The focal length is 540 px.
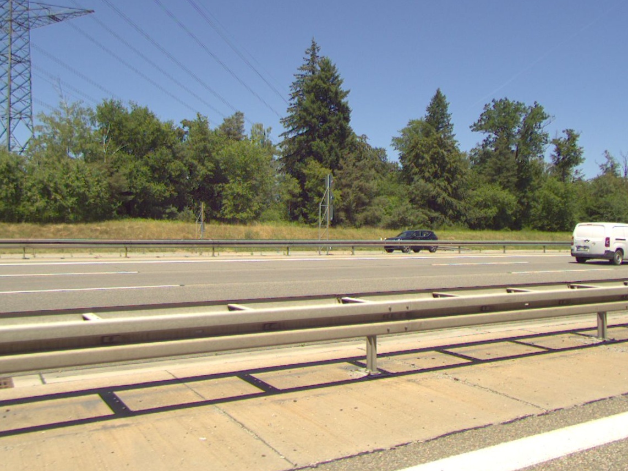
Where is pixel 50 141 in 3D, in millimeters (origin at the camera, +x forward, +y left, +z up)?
(58596, 29813, 10200)

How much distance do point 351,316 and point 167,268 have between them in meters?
11.7

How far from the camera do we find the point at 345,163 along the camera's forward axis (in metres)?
79.2

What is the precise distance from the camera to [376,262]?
64.5 ft

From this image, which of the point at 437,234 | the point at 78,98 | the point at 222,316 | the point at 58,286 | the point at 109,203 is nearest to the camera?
the point at 222,316

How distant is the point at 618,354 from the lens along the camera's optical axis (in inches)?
262

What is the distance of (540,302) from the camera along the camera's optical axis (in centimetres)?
657

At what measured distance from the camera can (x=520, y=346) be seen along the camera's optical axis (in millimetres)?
6811

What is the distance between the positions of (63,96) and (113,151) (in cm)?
990

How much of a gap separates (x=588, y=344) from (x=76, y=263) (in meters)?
14.1

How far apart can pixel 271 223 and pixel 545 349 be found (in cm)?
5593

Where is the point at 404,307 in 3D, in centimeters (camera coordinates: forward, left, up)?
(546, -88, -68)

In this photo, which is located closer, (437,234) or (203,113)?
(437,234)

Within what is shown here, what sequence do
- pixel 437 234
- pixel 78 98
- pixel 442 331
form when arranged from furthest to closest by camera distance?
pixel 78 98 → pixel 437 234 → pixel 442 331

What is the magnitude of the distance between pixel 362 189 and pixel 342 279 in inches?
2657

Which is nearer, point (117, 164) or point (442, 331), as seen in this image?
point (442, 331)

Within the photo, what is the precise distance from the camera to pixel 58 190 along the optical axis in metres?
51.3

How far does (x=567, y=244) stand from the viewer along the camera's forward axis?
78.7 ft

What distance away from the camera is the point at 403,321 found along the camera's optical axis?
537 cm

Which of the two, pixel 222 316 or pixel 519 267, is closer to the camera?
pixel 222 316

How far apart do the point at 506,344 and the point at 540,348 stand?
14.5 inches

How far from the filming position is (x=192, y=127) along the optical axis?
68023 millimetres

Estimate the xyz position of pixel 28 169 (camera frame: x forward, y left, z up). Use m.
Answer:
(51.21, 28.31, 6.25)
